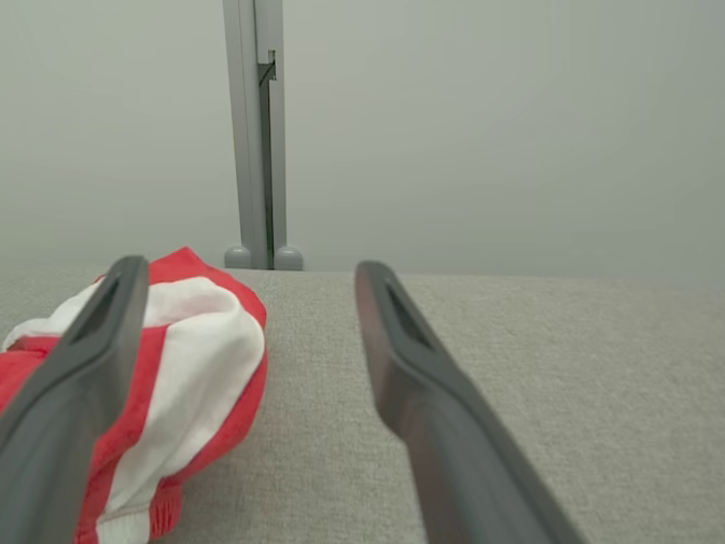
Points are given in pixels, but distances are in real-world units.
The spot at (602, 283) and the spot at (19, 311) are forty-three centimetres apart.
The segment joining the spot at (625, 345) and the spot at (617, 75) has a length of thirty-seven centimetres.
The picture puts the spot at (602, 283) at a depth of forty-four centimetres.
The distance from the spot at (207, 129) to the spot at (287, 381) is forty-three centimetres.
